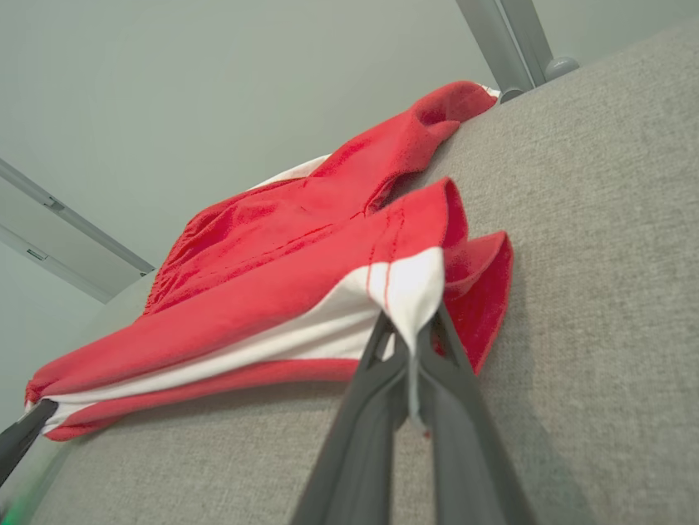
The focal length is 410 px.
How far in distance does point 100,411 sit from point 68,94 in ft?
2.351

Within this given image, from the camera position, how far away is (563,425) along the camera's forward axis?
92 millimetres

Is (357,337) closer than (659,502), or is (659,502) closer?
(659,502)

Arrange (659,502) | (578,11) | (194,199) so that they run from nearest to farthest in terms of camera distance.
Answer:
(659,502) < (578,11) < (194,199)

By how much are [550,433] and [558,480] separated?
0.036 ft

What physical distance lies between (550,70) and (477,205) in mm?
424

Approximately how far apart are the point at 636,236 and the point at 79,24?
786 millimetres

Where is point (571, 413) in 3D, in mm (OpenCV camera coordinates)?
(53, 37, 93)

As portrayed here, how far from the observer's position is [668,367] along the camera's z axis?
0.280 feet

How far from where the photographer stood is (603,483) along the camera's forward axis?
8.0 centimetres

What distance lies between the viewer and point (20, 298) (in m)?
0.929

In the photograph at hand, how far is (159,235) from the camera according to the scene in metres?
0.993

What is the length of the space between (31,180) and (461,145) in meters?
1.059

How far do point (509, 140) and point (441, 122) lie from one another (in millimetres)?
57

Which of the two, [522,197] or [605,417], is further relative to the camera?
[522,197]

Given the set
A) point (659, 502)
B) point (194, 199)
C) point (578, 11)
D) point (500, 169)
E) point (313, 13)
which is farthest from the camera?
point (194, 199)

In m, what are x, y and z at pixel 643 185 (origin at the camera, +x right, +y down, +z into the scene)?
(0.095, -0.025, 0.123)

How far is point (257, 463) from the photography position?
15.2 cm

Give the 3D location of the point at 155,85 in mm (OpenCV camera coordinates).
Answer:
(-300, -276, 680)

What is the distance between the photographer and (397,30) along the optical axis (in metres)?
0.505

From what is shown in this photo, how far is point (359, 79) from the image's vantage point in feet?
1.861

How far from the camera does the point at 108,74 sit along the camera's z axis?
691 millimetres

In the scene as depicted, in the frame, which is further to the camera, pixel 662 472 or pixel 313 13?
pixel 313 13
